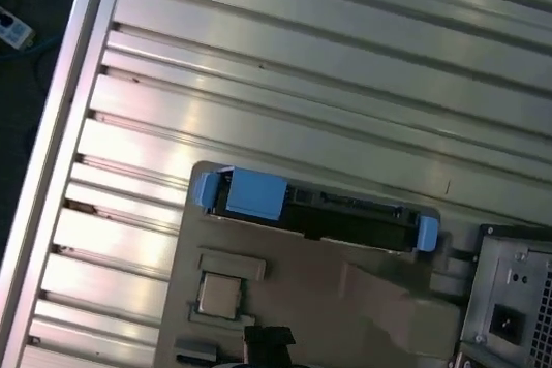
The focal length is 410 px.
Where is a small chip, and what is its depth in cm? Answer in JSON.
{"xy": [218, 296], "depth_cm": 33.3}
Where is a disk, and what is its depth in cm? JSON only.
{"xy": [344, 218], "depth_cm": 20.0}
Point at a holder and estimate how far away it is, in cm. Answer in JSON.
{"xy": [324, 296], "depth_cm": 34.5}
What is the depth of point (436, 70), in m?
0.36
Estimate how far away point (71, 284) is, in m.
0.35
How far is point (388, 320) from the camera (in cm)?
23.6
